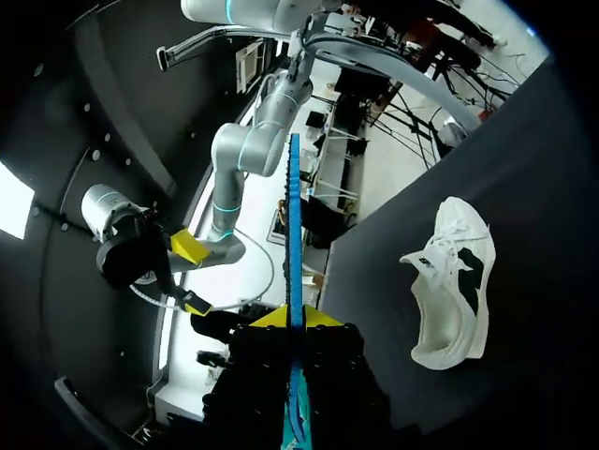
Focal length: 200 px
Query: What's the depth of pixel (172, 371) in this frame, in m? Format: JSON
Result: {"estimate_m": 2.46}
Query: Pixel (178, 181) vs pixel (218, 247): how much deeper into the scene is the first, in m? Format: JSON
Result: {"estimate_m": 2.37}
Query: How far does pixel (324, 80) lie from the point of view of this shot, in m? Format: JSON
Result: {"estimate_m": 3.74}
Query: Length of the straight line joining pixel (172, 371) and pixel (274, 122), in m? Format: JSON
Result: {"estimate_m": 4.28}
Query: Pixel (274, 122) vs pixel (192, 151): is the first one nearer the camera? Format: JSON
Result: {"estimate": true}
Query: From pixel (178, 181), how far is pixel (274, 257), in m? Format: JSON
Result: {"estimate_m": 2.23}
